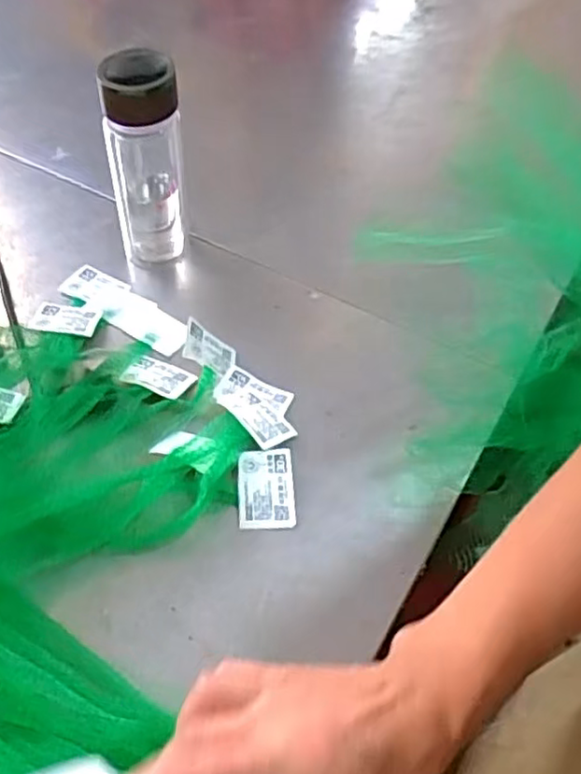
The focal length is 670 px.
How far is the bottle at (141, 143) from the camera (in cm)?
61.7
